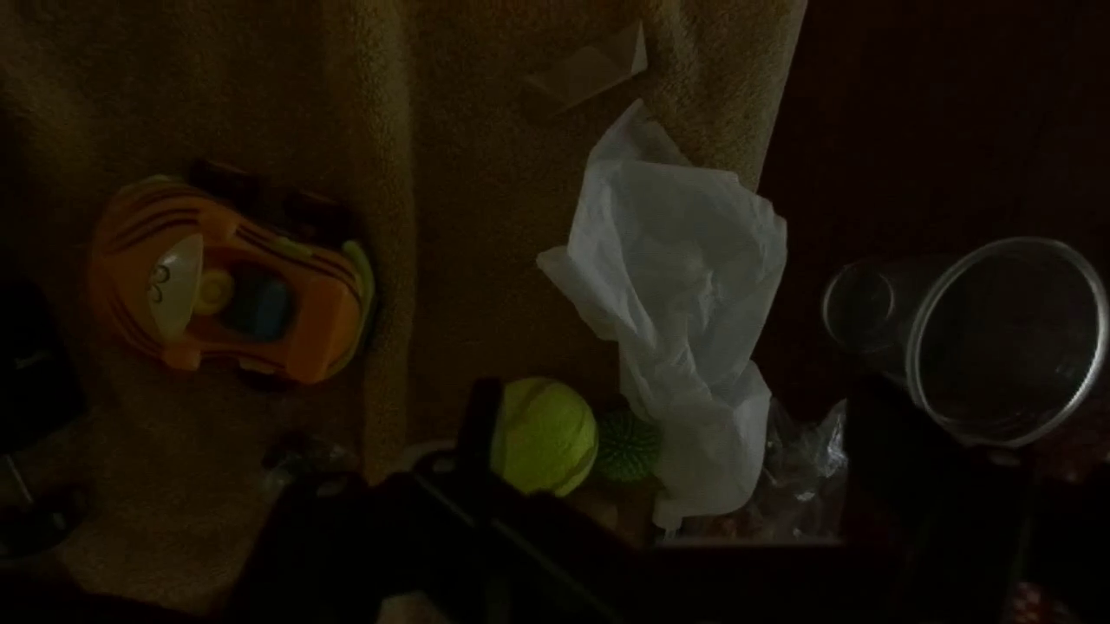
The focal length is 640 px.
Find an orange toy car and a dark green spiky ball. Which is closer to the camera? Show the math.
Orange toy car: at (210, 289), depth ≈ 27.0 cm
Dark green spiky ball: at (630, 436), depth ≈ 33.6 cm
Depths: 27.0 < 33.6
Closer to the camera: orange toy car
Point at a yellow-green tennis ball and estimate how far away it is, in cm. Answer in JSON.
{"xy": [545, 432], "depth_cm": 29.9}
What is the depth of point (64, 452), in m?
0.325
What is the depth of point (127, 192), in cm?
26.7
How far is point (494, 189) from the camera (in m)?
0.322
